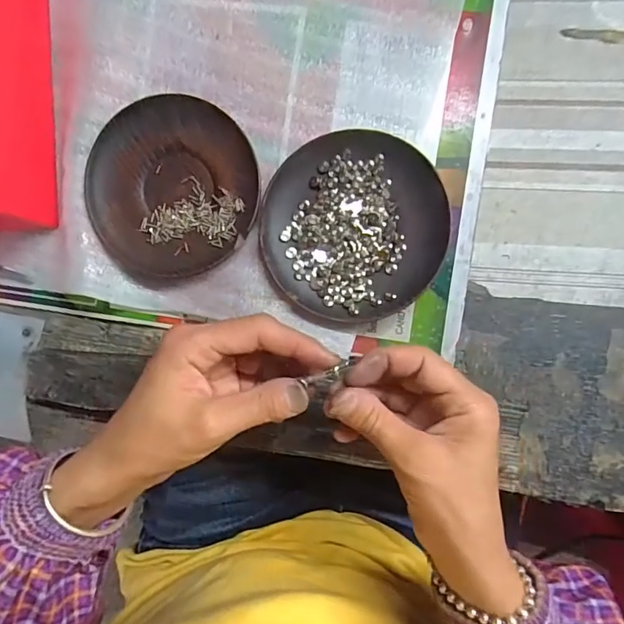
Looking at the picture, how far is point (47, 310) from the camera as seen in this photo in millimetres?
348

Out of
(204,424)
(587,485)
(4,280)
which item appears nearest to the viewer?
(204,424)

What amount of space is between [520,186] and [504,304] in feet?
0.251

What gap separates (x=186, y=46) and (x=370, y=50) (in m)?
0.126

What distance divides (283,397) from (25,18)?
0.978 feet

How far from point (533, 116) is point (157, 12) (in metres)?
0.261

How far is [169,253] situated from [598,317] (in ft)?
0.926

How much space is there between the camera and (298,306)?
31.2 centimetres

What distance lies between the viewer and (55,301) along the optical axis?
34.7cm

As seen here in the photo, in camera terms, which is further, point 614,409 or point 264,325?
point 614,409

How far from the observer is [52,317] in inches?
13.78

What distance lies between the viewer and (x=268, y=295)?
31.9 cm

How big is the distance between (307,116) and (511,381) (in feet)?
0.725

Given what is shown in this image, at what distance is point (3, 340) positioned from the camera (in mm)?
346

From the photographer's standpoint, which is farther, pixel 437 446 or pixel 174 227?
pixel 174 227

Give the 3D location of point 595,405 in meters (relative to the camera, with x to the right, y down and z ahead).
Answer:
(0.180, 0.060, 0.307)

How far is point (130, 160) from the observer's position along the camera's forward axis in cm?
32.7

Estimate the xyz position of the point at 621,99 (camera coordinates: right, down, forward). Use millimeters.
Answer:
(195, -134, 304)

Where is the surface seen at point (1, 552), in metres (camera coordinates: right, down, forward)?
(-0.158, 0.122, 0.245)

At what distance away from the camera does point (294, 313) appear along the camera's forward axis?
0.314 meters

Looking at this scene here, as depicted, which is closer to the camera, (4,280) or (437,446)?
(437,446)

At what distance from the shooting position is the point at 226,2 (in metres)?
0.328

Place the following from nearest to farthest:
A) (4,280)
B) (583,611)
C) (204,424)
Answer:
(204,424) → (583,611) → (4,280)
